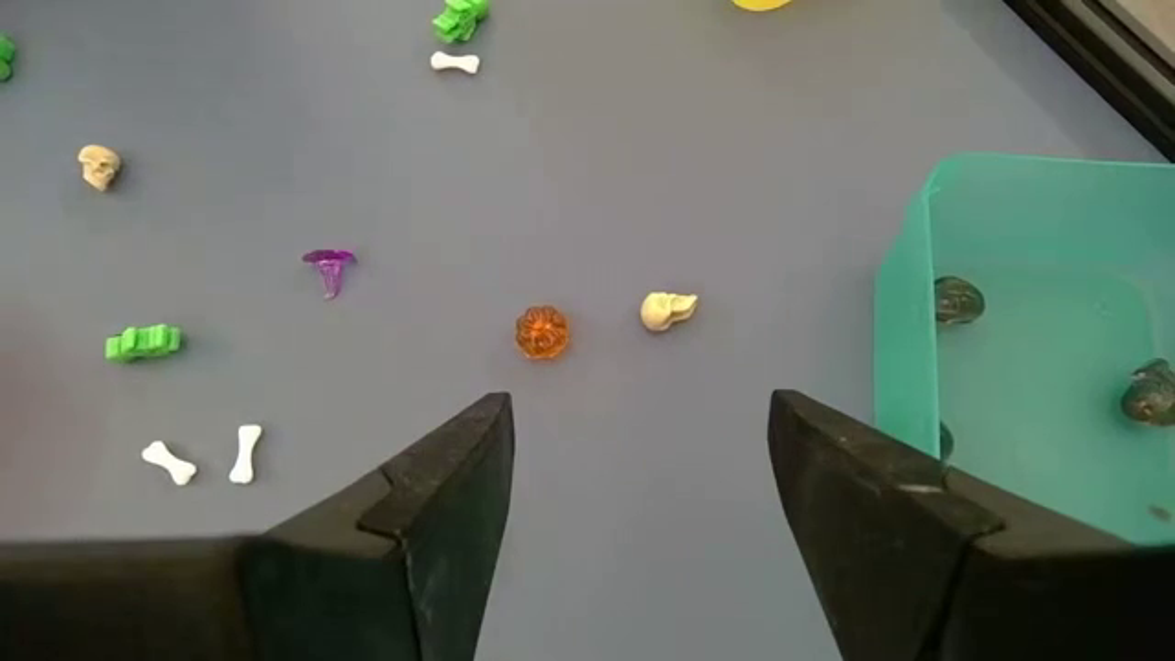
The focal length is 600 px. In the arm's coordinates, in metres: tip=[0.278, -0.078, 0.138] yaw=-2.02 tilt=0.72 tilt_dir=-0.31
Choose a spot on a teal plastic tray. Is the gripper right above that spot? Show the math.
Teal plastic tray: pixel (1051, 228)
Going straight down, the gripper lands at: (652, 494)
Gap right in the image ≈ 0.160 m
Gap up in the image ≈ 0.097 m
Image right, in the arm's axes = (cos(yaw), sin(yaw)) = (cos(-2.02), sin(-2.02)) = (-0.434, -0.901)
Image up, in the arm's axes = (-sin(yaw), cos(yaw)) = (0.901, -0.434)
Move = gap right × image right + gap up × image up = 0.160 × (-0.434, -0.901) + 0.097 × (0.901, -0.434) = (0.018, -0.186) m
Goal = tip + move = (0.278, -0.078) + (0.018, -0.186) = (0.296, -0.264) m
Length of the move = √(0.018² + (-0.186)²) = 0.187 m
Lined up (within 0.02 m)? 0.187 ≥ 0.02, so no
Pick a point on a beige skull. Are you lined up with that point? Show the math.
Beige skull: pixel (667, 309)
Going straight down, the gripper lands at: (652, 494)
Gap right in the image ≈ 0.009 m
Gap up in the image ≈ 0.074 m
Image right, in the arm's axes = (cos(yaw), sin(yaw)) = (cos(-2.02), sin(-2.02)) = (-0.434, -0.901)
Image up, in the arm's axes = (-sin(yaw), cos(yaw)) = (0.901, -0.434)
Move = gap right × image right + gap up × image up = 0.009 × (-0.434, -0.901) + 0.074 × (0.901, -0.434) = (0.063, -0.040) m
Goal = tip + move = (0.278, -0.078) + (0.063, -0.040) = (0.341, -0.118) m
Length of the move = √(0.063² + (-0.040)²) = 0.075 m
Lined up (within 0.02 m)? 0.075 ≥ 0.02, so no
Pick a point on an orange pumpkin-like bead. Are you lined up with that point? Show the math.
Orange pumpkin-like bead: pixel (540, 327)
Going straight down, the gripper lands at: (652, 494)
Gap right in the image ≈ -0.046 m
Gap up in the image ≈ 0.068 m
Image right, in the arm's axes = (cos(yaw), sin(yaw)) = (cos(-2.02), sin(-2.02)) = (-0.434, -0.901)
Image up, in the arm's axes = (-sin(yaw), cos(yaw)) = (0.901, -0.434)
Move = gap right × image right + gap up × image up = -0.046 × (-0.434, -0.901) + 0.068 × (0.901, -0.434) = (0.081, 0.012) m
Goal = tip + move = (0.278, -0.078) + (0.081, 0.012) = (0.359, -0.066) m
Length of the move = √(0.081² + 0.012²) = 0.082 m
Lined up (within 0.02 m)? 0.082 ≥ 0.02, so no
